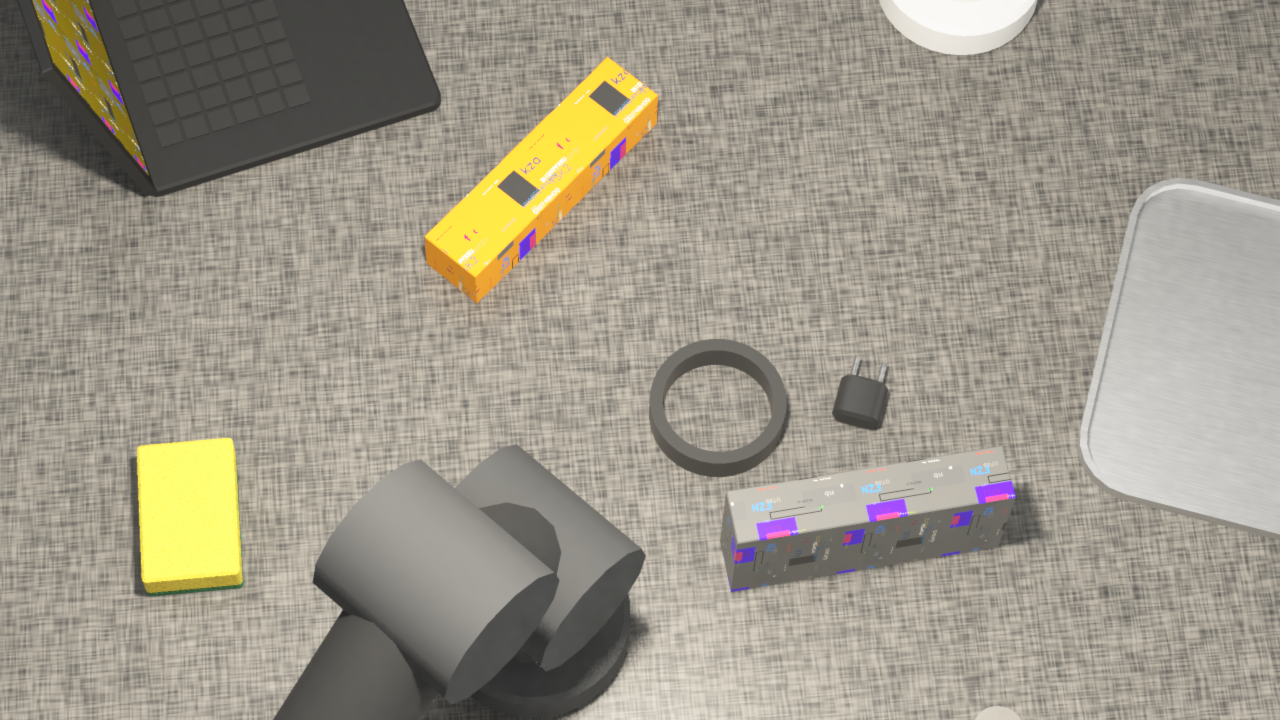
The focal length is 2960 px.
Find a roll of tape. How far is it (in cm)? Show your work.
Pixel: (723, 357)
Edges: (718, 339), (718, 476)
Apparent size = 476 - 339 = 137 px
Physical size: about 9.8 cm
Distance = focal length * physical size / apparent size = 2960 * 9.8 / 137 = 211.7 cm
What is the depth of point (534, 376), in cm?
204.9
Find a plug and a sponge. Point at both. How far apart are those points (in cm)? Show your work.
Plug: pixel (861, 398), depth: about 202.7 cm
Sponge: pixel (189, 517), depth: about 196.8 cm
Gap in the image plane: about 45.9 cm
Depth gap = 202.7 - 196.8 = 5.9 cm
Straight-line distance = sqrt(gap in the image plane^2 + depth gap^2) = sqrt(45.9^2 + 5.9^2) = 46.3 cm
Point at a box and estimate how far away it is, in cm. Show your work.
Pixel: (865, 518)
Edges: (720, 542), (1014, 493)
Apparent size = sqrt((1014 - 720)^2 + (542 - 493)^2) = 298 px
Physical size: about 19.5 cm
Distance = focal length * physical size / apparent size = 2960 * 19.5 / 298 = 193.7 cm
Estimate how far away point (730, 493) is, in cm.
191.8
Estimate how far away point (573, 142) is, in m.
2.08
